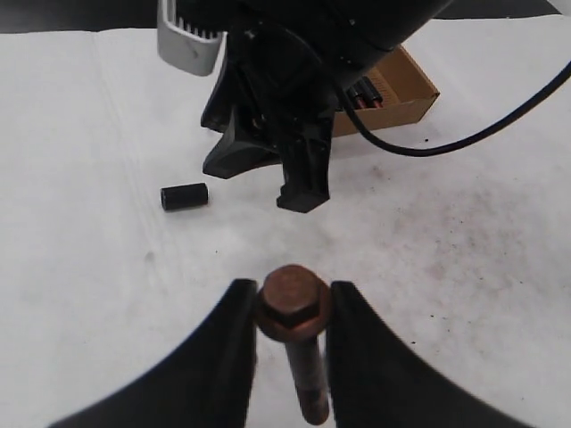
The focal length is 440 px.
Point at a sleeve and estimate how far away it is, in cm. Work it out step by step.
Position in the image: (185, 196)
Opposite edges: (160, 200), (208, 194)
Span in the image = √((208 - 160)² + (200 - 194)²) = 48 px
Actual span ≈ 3.6 cm
Distance = focal length · actual span / span in the image = 440 · 3.6 / 48 = 33.0 cm
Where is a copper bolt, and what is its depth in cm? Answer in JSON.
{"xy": [303, 366], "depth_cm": 12.5}
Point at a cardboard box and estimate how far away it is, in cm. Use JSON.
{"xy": [406, 90], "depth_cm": 49.1}
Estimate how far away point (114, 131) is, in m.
0.382
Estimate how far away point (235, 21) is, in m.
0.206
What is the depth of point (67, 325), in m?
0.278
